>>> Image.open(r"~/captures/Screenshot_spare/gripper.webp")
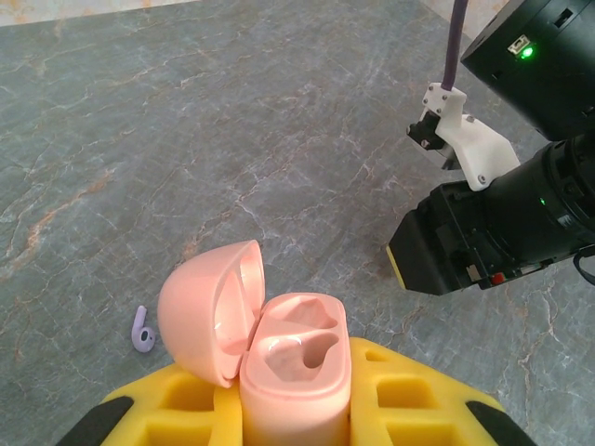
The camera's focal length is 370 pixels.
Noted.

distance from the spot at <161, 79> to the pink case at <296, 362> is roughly 39.6 centimeters
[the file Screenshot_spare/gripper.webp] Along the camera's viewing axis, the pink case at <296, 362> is 7.2 centimeters out.
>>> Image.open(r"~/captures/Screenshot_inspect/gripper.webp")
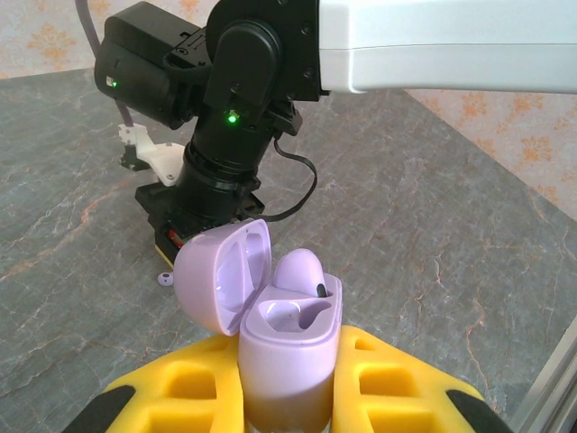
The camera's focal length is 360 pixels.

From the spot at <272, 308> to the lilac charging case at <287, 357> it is 1.6 centimeters.
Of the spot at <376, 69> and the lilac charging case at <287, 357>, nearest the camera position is the lilac charging case at <287, 357>.
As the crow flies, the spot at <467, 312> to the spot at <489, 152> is 42.8 centimeters.
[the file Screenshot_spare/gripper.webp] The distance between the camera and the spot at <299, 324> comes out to 7.9 centimeters.
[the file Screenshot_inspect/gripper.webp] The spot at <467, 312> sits 42.4 centimeters from the camera.
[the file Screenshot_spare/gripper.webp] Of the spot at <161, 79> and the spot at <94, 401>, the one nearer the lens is the spot at <94, 401>.
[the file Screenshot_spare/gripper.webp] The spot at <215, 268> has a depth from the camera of 7.0 centimeters.
